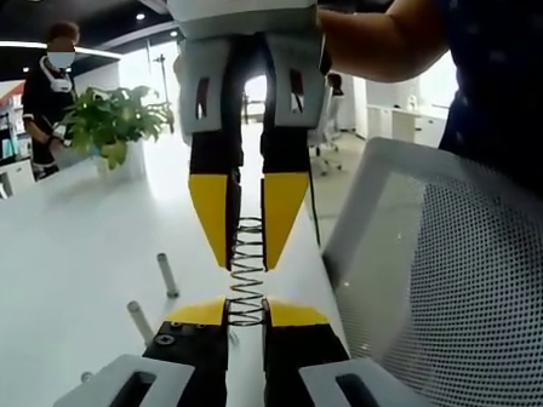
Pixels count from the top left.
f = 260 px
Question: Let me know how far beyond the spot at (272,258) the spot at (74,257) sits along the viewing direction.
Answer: 22.7 cm.

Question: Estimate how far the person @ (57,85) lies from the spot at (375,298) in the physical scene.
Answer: 155.9 cm.

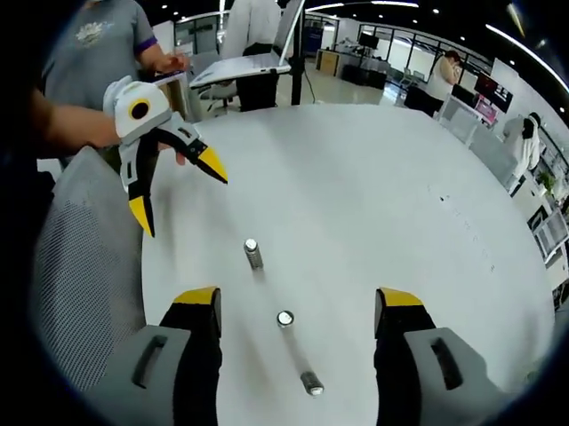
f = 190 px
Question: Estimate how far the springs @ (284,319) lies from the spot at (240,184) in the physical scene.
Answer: 24.0 cm.

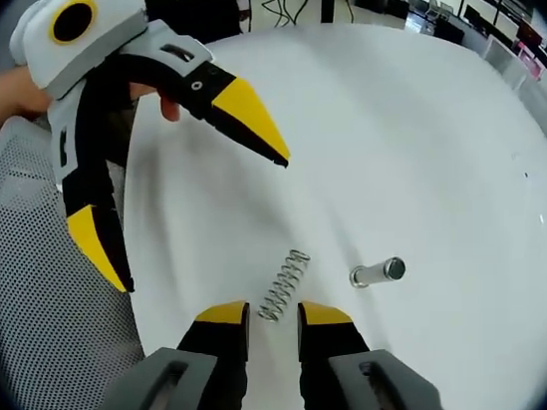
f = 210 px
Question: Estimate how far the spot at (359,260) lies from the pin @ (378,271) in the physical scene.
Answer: 5.3 cm.

